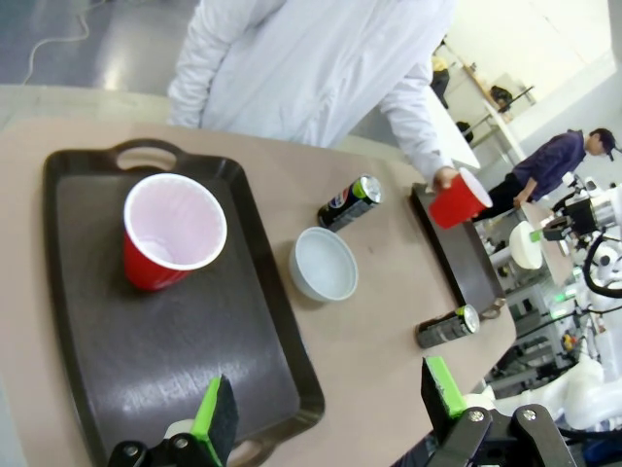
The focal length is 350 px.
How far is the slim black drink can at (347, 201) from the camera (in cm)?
56.7
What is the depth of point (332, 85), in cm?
60.3
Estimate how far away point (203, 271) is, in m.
0.423
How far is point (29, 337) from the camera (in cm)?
25.7
